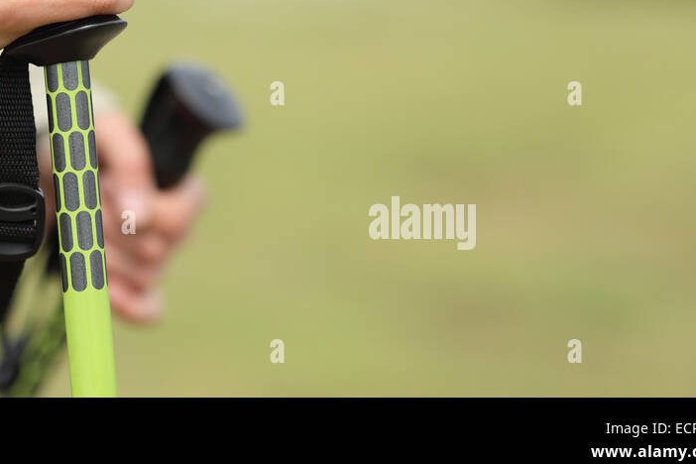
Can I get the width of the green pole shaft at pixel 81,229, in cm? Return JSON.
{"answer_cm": 1.8}

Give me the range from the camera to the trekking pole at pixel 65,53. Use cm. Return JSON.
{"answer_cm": 84.6}

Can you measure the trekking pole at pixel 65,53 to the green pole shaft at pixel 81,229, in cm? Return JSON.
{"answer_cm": 8.2}

